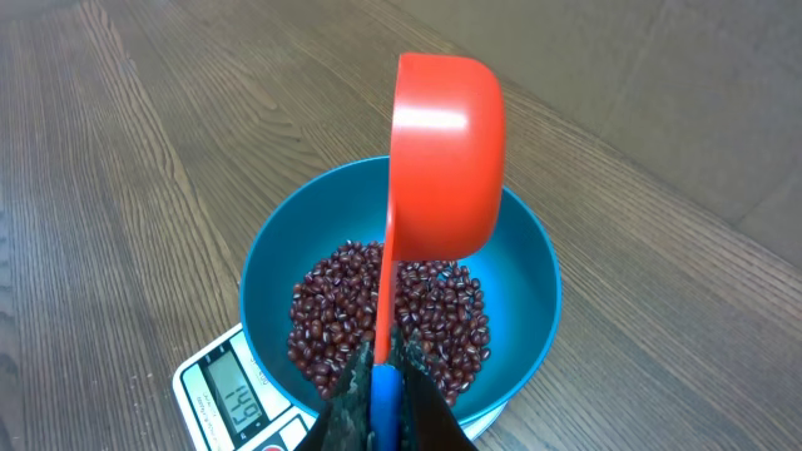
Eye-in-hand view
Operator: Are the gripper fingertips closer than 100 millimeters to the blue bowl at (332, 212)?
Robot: no
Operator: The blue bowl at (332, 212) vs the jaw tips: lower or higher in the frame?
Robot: higher
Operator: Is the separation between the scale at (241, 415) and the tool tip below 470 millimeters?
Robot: yes
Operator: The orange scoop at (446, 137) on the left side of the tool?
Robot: no
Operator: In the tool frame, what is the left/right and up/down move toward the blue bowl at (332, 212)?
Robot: left: 45 millimeters, then down: 36 millimeters
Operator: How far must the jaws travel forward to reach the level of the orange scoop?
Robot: 28 millimeters
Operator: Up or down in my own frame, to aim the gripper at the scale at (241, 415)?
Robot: down
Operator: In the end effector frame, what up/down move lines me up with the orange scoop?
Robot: up: 49 millimeters
